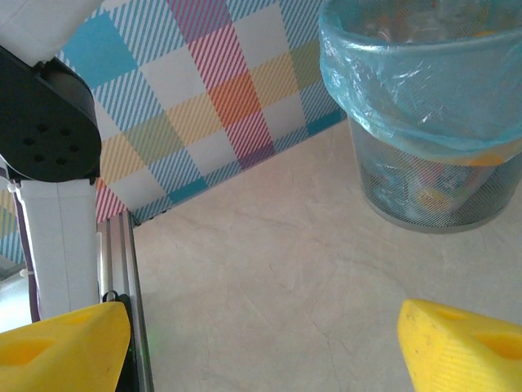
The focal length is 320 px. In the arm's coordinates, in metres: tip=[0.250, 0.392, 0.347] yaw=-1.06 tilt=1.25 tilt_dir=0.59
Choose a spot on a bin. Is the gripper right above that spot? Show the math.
Bin: pixel (424, 114)
Going straight down, the gripper lands: below the image
Gap right in the image ≈ 0.132 m
Gap up in the image ≈ 0.224 m
Image right, in the arm's axes = (cos(yaw), sin(yaw)) = (cos(-1.06), sin(-1.06)) = (0.489, -0.872)
Image up, in the arm's axes = (-sin(yaw), cos(yaw)) = (0.872, 0.489)
Move = gap right × image right + gap up × image up = 0.132 × (0.489, -0.872) + 0.224 × (0.872, 0.489) = (0.260, -0.006) m
Target = tip + move = (0.250, 0.392) + (0.260, -0.006) = (0.510, 0.386) m
Distance to move = √(0.260² + (-0.006)²) = 0.260 m
Lined up (within 0.02 m)? 0.260 ≥ 0.02, so no
